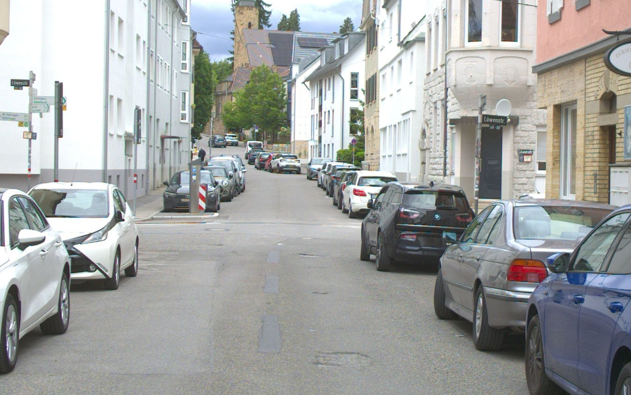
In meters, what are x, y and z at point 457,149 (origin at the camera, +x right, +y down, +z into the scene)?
(4.92, -1.65, 45.15)

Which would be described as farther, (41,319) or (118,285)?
(118,285)

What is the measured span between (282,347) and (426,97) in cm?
4502

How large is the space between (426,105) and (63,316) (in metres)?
44.6

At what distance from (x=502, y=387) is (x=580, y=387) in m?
1.82

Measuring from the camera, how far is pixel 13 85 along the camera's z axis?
40.5 meters

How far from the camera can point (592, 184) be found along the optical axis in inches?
950

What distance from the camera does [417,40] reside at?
5954 cm

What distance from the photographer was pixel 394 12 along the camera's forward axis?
70168 mm

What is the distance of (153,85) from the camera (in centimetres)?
5285

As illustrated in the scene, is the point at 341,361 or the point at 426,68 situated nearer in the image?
the point at 341,361

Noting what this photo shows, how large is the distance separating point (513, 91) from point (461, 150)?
514 centimetres

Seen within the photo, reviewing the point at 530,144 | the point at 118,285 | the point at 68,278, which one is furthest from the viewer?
the point at 530,144

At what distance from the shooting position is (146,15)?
49692 mm

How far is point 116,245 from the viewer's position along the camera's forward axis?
686 inches

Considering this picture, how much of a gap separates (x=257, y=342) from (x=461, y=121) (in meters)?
33.5

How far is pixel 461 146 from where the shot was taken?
44589 mm

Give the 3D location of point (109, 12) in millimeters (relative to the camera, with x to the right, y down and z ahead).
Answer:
(-6541, -5815, 41100)

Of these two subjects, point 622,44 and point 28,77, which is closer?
point 622,44

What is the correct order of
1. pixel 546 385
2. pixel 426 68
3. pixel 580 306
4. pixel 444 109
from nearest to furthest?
1. pixel 580 306
2. pixel 546 385
3. pixel 444 109
4. pixel 426 68

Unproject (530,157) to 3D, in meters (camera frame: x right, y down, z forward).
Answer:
(6.66, -1.23, 40.23)

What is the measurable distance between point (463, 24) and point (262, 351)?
29949 millimetres

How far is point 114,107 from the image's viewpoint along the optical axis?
4129cm
